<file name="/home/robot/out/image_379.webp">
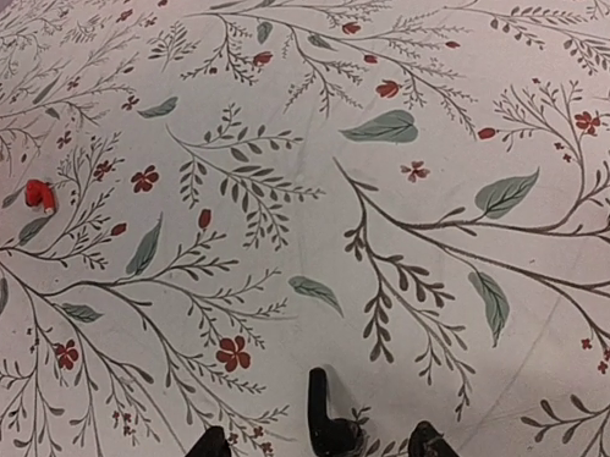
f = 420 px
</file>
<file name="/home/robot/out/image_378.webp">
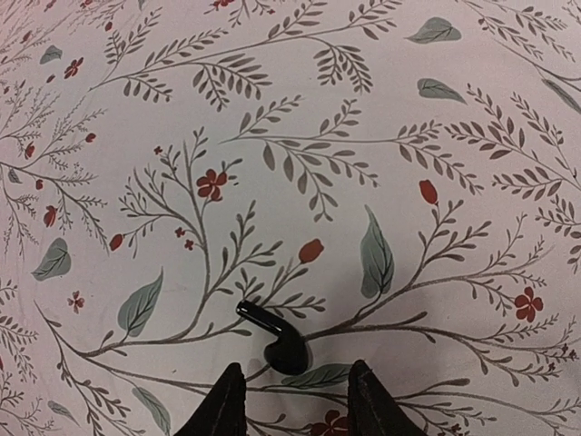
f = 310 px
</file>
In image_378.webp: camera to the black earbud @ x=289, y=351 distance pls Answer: 10 cm
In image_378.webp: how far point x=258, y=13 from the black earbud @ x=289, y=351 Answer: 16 cm
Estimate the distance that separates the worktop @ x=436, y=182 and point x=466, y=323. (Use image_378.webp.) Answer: 6 cm
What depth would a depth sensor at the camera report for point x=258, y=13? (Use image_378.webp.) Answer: 14 cm
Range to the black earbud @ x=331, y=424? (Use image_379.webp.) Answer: 12 cm
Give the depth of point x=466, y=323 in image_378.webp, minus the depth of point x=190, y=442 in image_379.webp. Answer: -4 cm
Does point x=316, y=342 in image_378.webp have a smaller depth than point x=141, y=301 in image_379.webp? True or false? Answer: true
